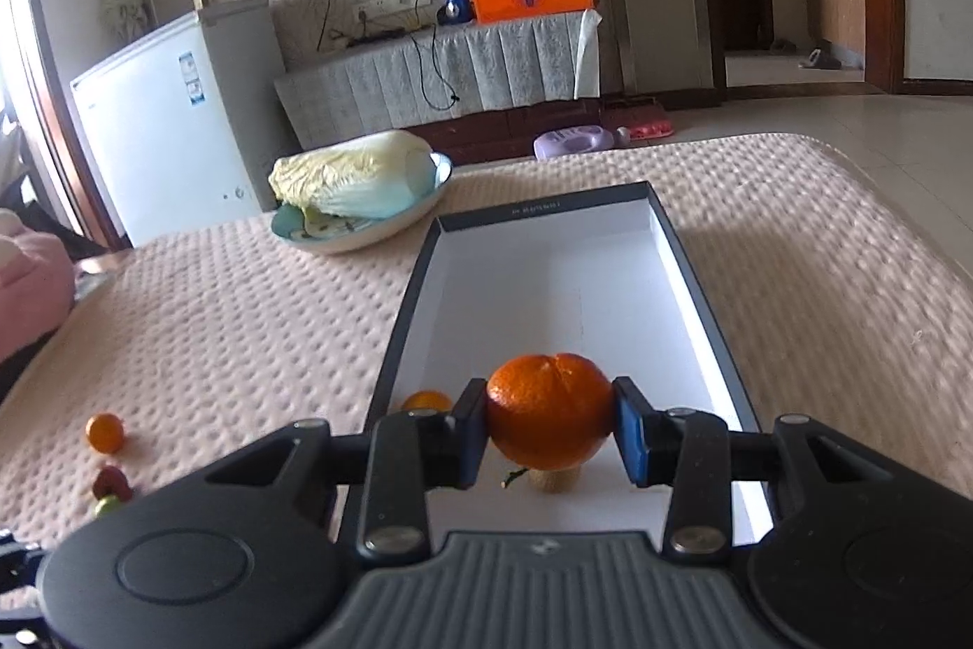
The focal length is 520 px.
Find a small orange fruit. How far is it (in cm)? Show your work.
Location: (548, 412)
Edges: (550, 356), (550, 470)
Apparent size = 470 - 356 = 114 px
Real size ~ 2.9 cm
Distance from the camera = focal length * real size / apparent size = 520 * 2.9 / 114 = 13.2 cm
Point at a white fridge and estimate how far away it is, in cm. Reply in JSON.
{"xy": [183, 118], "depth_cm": 152.3}
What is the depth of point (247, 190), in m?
1.70
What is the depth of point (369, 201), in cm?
47.4
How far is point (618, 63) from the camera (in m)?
2.03
